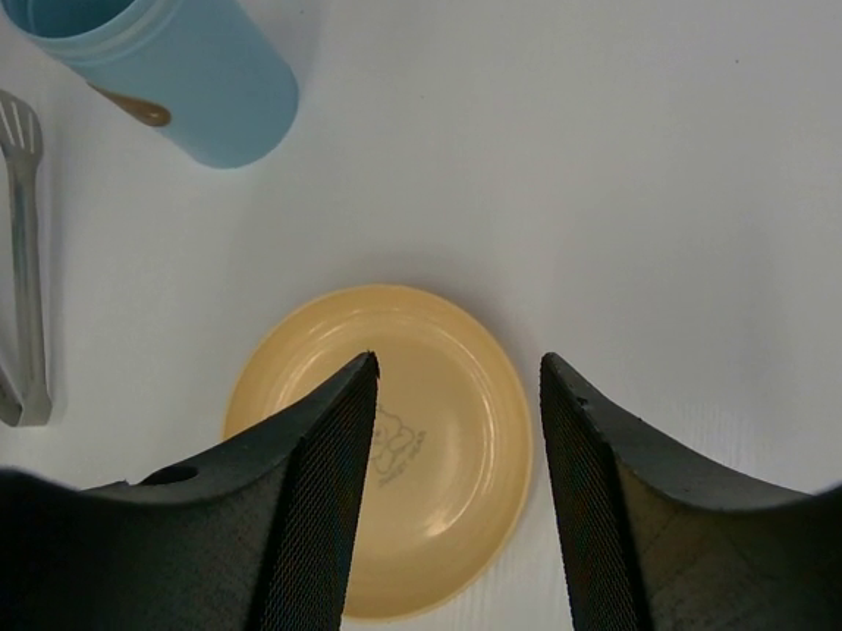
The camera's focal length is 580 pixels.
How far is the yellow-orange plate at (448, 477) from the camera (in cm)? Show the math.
Physical span ~ 19.4 cm
Edges: (305, 306), (483, 570)
Span in the image = sqrt((483 - 305)**2 + (570 - 306)**2) = 318 px
Distance from the camera = focal length * physical span / span in the image = 580 * 19.4 / 318 = 35.4 cm
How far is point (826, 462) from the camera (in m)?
0.33
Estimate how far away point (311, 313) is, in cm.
37.7
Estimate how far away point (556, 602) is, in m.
0.33
